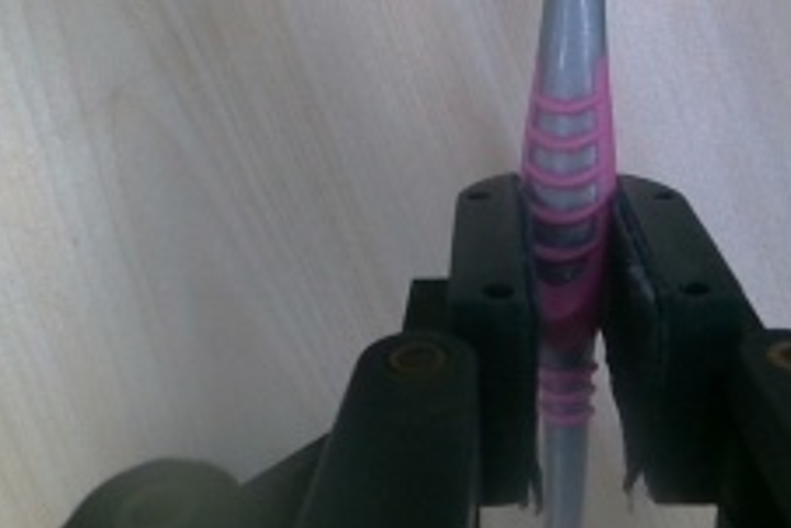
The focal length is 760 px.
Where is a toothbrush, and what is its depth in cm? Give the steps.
Pixel: (568, 117)
Endpoints: (525, 194), (609, 196)
Apparent size = sqrt((609 - 525)**2 + (196 - 194)**2) = 84 px
Actual size ~ 1.0 cm
Distance = focal length * actual size / apparent size = 760 * 1.0 / 84 = 9.0 cm
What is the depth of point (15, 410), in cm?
16.1
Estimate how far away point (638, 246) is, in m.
0.088
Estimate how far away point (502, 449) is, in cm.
7.9
